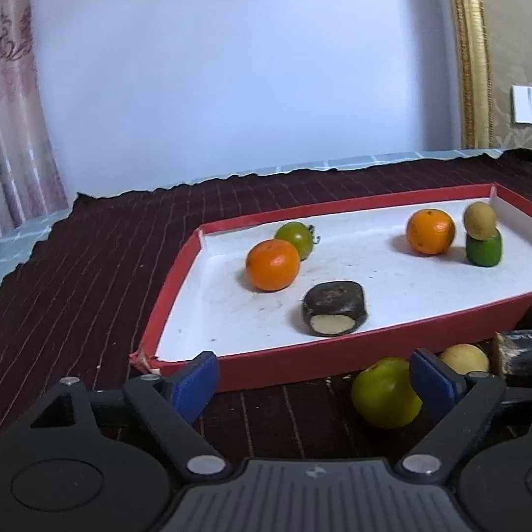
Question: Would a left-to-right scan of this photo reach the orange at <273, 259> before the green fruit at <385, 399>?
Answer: yes

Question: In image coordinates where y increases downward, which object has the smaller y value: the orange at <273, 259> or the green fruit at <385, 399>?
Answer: the orange

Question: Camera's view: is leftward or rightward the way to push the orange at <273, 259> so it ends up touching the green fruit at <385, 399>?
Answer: rightward

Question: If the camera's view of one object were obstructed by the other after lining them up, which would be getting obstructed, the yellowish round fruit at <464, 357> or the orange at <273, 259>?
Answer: the orange

